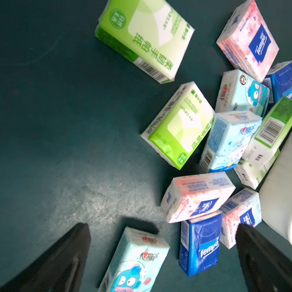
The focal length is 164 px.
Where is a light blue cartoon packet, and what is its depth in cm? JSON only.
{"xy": [134, 260], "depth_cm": 16.6}
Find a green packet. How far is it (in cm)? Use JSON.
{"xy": [145, 37], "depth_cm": 13.4}
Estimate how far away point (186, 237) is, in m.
0.202
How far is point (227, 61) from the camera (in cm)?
20.9
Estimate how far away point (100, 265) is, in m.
0.179
